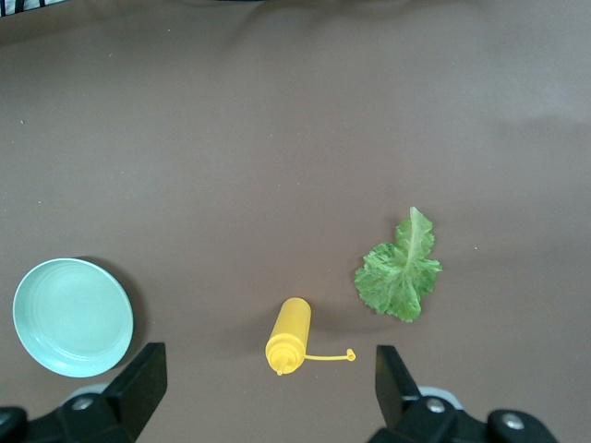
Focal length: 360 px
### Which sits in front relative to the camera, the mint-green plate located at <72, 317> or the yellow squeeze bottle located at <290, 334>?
the yellow squeeze bottle

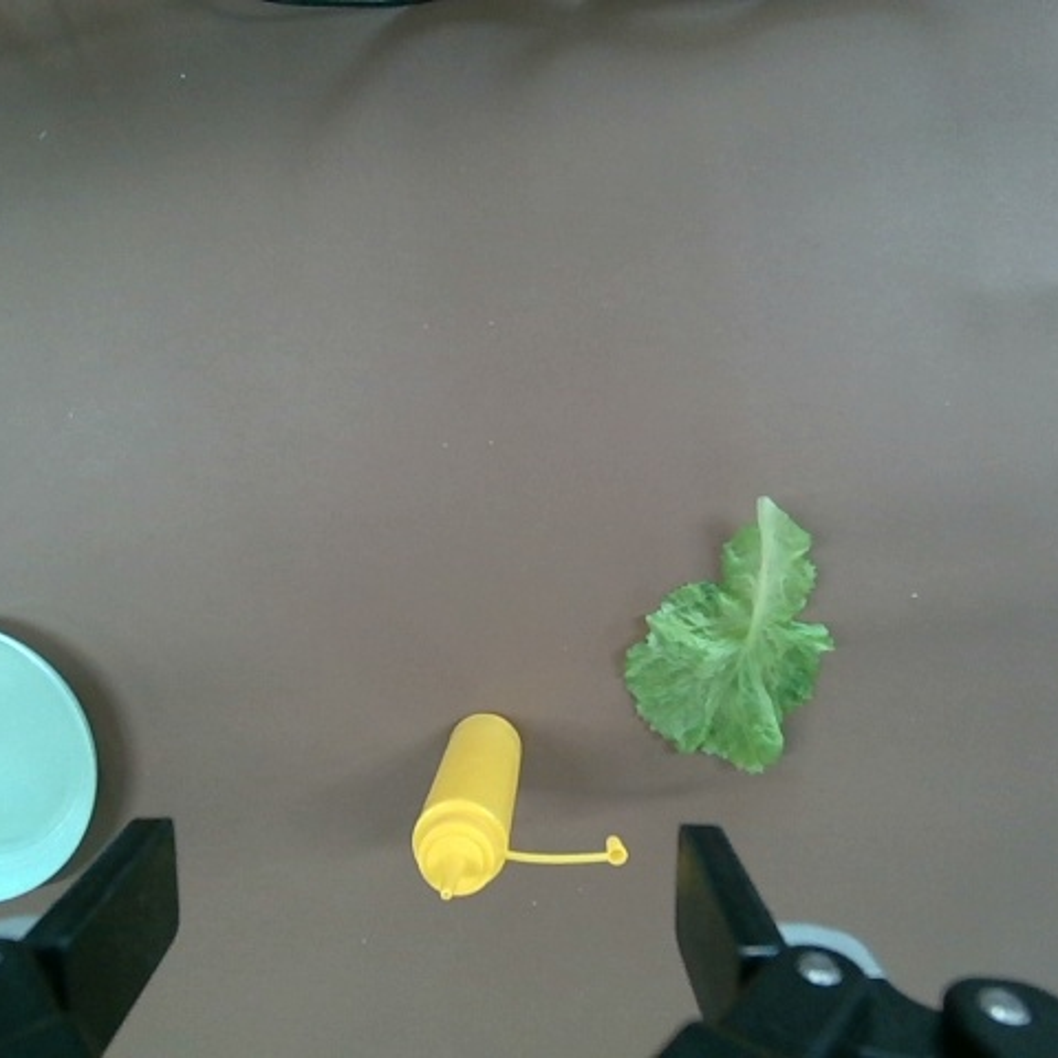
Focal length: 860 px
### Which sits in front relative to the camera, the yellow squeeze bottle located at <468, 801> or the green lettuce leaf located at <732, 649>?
the yellow squeeze bottle

